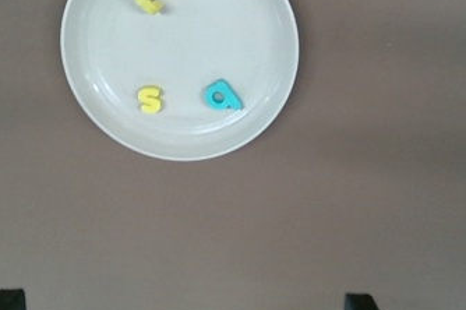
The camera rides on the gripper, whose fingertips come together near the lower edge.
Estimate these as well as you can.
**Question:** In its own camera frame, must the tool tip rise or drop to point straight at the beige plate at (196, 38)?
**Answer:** up

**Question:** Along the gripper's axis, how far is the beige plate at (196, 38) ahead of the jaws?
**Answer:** about 12.3 inches

